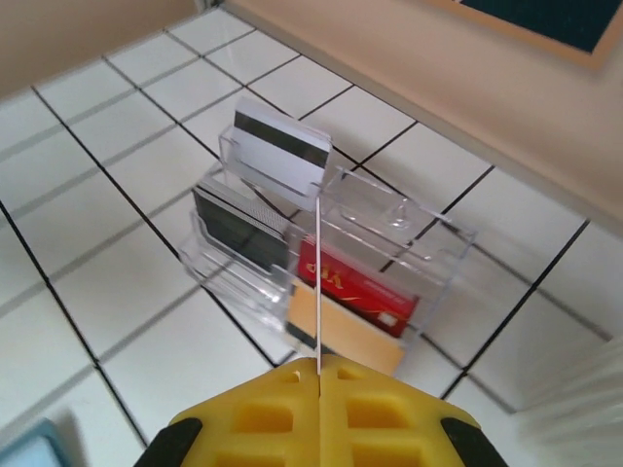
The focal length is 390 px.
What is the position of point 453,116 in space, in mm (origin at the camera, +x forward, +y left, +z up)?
(440, -163, 139)

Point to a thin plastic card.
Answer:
[318, 282]

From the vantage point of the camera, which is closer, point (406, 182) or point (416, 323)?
point (416, 323)

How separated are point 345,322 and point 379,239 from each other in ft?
0.372

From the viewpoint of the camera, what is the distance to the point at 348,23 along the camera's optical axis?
0.484m

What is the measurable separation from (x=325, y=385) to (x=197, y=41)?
23.63 inches

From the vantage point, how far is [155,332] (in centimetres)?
31.0

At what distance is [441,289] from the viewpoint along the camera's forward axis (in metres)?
0.321

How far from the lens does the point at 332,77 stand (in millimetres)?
495

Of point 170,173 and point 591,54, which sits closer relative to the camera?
point 591,54

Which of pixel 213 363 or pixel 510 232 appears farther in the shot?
pixel 510 232

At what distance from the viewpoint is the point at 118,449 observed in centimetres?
26.3

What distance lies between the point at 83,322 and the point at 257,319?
14.6cm

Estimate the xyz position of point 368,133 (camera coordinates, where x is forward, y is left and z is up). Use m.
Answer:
(0.432, -0.064, 0.117)

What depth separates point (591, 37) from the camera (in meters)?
0.308

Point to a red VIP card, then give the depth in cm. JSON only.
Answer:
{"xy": [355, 287], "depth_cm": 25.6}

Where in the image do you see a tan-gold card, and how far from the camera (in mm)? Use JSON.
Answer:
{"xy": [346, 341], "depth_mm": 264}

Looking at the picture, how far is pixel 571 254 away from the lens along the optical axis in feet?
1.099

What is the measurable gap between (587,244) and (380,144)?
218mm

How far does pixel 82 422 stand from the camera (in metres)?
0.274

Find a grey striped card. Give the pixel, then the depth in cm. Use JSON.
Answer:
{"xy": [282, 146], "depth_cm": 27.7}

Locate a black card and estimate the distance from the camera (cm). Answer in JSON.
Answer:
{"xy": [238, 229], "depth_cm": 28.1}
